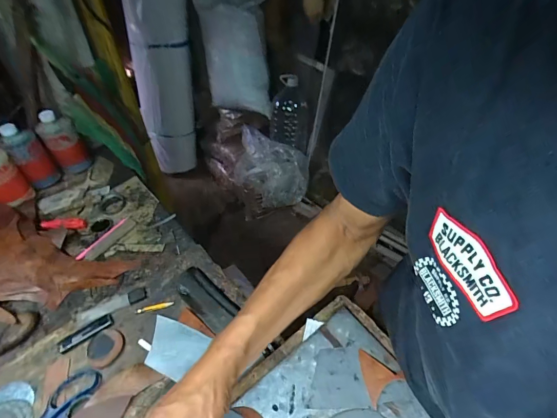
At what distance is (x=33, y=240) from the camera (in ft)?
2.156

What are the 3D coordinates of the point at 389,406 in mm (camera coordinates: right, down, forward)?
(140, 249, 426)

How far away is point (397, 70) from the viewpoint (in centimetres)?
24.0

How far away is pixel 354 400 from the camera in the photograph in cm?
43.5

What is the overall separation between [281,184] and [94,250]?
1060 mm

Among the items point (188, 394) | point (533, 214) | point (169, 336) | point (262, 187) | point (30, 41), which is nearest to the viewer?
point (533, 214)

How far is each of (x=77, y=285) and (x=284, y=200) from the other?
3.735 feet

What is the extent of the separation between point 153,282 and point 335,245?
0.363m

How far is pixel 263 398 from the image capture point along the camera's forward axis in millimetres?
445

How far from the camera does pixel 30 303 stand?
1.965 ft

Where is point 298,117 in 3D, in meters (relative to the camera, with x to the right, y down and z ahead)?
(0.100, -0.459, 1.698)

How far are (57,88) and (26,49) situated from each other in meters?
0.091

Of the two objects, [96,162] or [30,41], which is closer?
[30,41]

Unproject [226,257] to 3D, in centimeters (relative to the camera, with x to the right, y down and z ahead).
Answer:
(-30.7, 28.4, 199.8)

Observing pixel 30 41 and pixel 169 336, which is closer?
pixel 169 336

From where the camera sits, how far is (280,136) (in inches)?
66.69

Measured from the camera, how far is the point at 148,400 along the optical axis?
0.476m

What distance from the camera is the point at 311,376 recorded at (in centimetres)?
45.4

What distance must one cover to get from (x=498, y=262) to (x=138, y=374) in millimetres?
489

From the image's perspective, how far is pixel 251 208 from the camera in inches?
70.33

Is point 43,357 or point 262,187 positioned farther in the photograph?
point 262,187

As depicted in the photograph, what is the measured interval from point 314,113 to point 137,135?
3.165ft

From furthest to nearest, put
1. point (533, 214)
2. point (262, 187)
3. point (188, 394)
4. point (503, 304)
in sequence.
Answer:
point (262, 187), point (188, 394), point (503, 304), point (533, 214)
